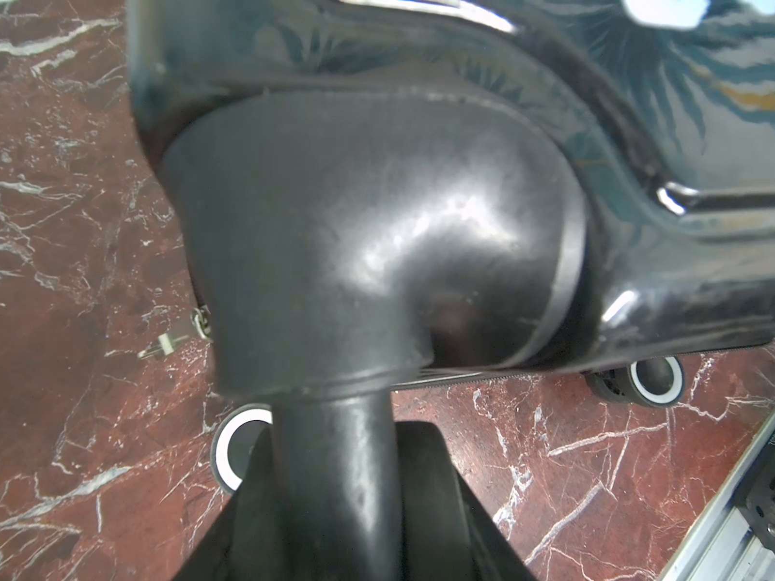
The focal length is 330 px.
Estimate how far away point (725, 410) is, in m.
0.35
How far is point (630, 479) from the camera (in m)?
0.31
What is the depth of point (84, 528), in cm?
21.7
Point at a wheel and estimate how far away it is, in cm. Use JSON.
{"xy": [653, 378], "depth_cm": 28.0}
